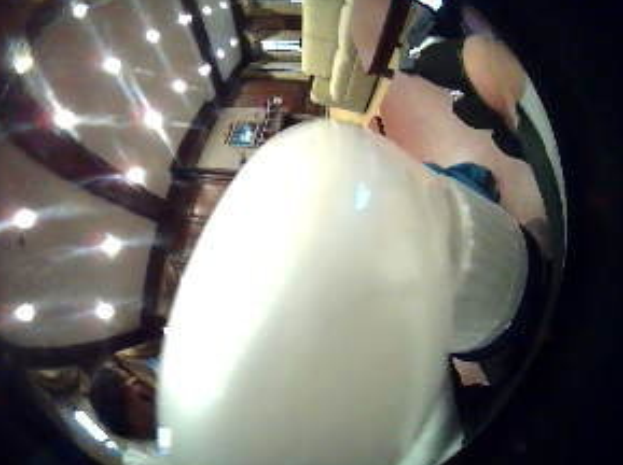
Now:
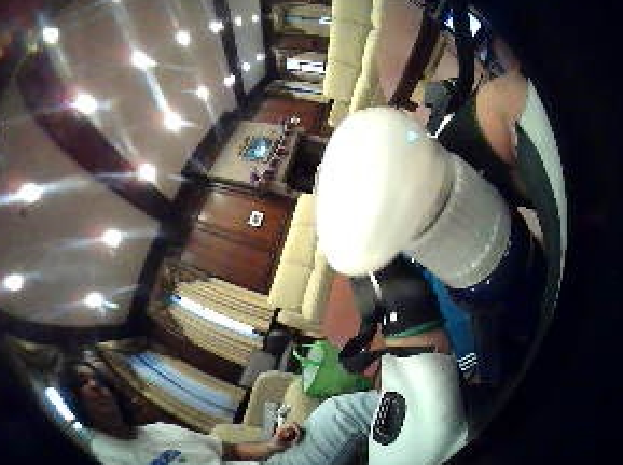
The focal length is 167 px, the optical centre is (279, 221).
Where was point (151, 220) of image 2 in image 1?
[148, 221]
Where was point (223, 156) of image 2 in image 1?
[208, 146]
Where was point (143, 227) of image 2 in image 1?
[140, 229]
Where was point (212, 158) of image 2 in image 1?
[198, 150]
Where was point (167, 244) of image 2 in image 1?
[166, 242]
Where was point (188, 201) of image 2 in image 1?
[181, 197]
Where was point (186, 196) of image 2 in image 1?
[178, 193]
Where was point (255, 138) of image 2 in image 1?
[239, 124]
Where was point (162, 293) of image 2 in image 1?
[170, 291]
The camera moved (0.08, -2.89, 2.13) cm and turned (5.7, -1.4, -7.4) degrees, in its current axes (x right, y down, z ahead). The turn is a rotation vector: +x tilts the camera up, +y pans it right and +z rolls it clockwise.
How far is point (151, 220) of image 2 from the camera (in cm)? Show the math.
In image 1: (148, 221)
Lens distortion: too large to triangulate
Depth ≈ 345.7 cm
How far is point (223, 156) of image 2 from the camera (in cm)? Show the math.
In image 1: (208, 146)
Lens distortion: too large to triangulate
Depth ≈ 429.1 cm
